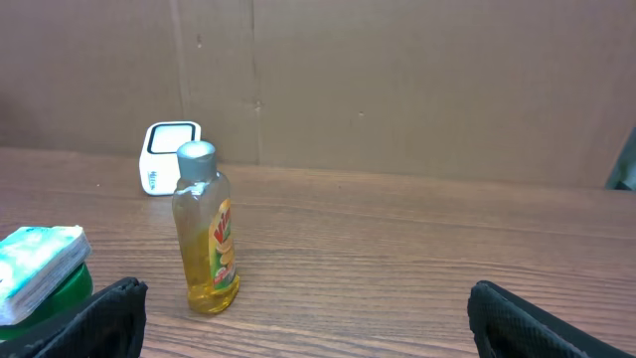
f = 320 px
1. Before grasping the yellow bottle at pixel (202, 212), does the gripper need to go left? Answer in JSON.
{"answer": true}
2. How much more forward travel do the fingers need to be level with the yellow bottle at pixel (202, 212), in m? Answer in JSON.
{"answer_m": 0.165}
